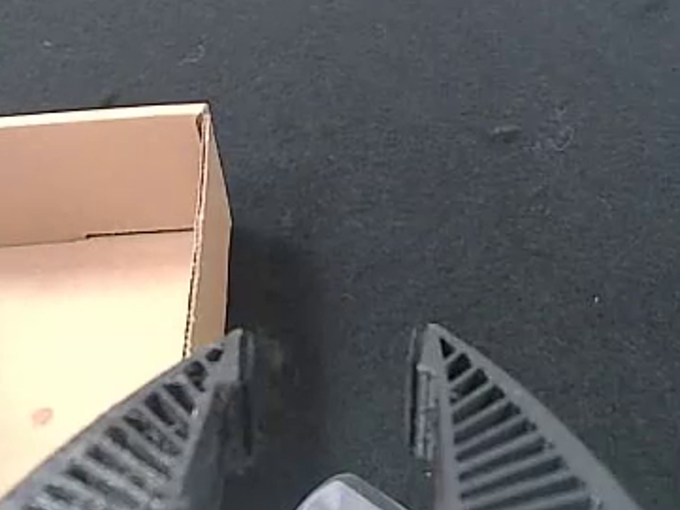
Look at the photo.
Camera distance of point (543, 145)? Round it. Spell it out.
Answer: Thirty-one centimetres
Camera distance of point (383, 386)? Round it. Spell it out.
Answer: Twenty-five centimetres
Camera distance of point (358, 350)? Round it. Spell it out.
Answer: Twenty-five centimetres
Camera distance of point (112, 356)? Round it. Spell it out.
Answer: Twenty-six centimetres
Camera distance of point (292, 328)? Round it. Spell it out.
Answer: Twenty-six centimetres
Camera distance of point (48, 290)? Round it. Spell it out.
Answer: Twenty-eight centimetres
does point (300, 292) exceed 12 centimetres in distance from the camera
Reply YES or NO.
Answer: YES
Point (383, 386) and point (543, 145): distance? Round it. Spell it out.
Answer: Eleven centimetres
